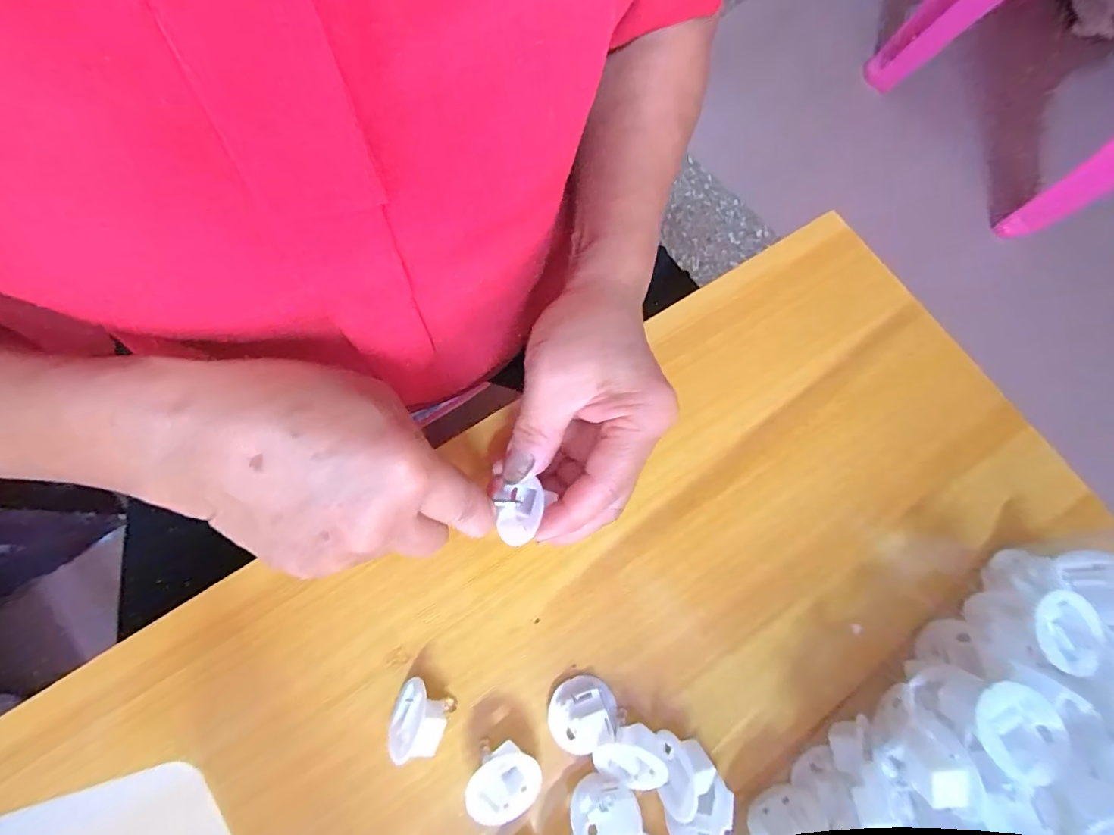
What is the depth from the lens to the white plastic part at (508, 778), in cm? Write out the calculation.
Opposite edges: (505, 740), (505, 824)
Physical span across the line of sight ≈ 3.8 cm
Span in pixels = 824 − 740 = 84 px
Focal length ≈ 480 px
Distance = focal length × physical span ÷ span in pixels = 480 × 3.8 ÷ 84 = 21.7 cm
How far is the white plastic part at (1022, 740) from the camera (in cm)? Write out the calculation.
Opposite edges: (1023, 684), (1023, 785)
Physical span across the line of sight ≈ 3.9 cm
Span in pixels = 785 − 684 = 101 px
Distance = focal length × physical span ÷ span in pixels = 480 × 3.9 ÷ 101 = 18.5 cm
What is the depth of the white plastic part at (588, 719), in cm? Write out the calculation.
Opposite edges: (583, 673), (583, 756)
Physical span across the line of sight ≈ 3.9 cm
Span in pixels = 756 − 673 = 83 px
Distance = focal length × physical span ÷ span in pixels = 480 × 3.9 ÷ 83 = 22.6 cm
